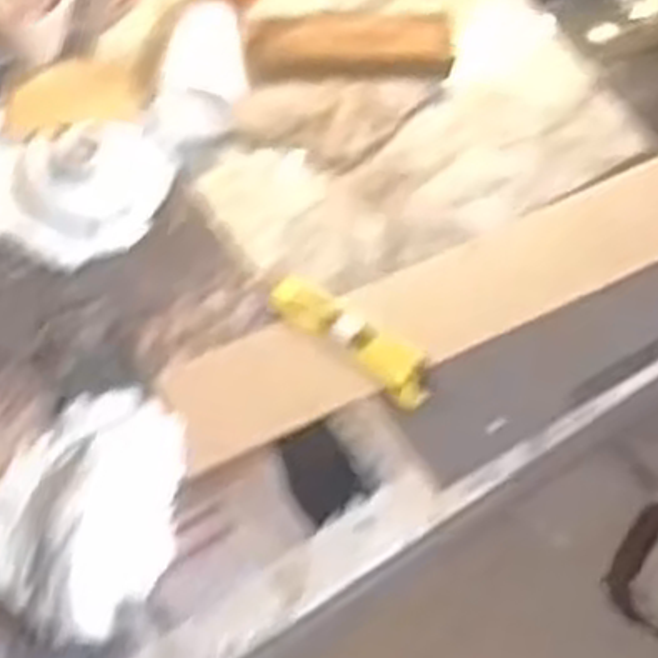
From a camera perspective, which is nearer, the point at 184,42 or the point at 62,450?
the point at 62,450

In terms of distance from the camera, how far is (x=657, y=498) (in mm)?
1847

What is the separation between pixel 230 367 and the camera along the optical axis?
99.3 cm

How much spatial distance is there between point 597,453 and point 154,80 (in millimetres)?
1059

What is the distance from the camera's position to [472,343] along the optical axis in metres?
1.022

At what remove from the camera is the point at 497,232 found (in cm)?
107.6

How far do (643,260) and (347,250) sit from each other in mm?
246

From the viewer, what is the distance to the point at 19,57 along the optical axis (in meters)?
1.050

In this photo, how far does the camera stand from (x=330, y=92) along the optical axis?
3.507 ft

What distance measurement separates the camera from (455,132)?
1.110 m

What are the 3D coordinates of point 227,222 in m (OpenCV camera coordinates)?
(-0.084, -0.088, 1.041)

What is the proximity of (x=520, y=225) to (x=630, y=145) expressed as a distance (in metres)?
0.124

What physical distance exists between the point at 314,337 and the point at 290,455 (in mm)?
98

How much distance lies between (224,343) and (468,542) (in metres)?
0.943

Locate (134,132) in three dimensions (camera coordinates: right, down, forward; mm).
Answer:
(-159, -160, 1021)

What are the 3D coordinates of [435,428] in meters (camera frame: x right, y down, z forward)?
(0.080, 0.075, 0.997)

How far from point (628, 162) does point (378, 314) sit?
262 mm

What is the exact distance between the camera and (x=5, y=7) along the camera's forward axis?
99.5 cm

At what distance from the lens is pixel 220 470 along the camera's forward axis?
962 mm
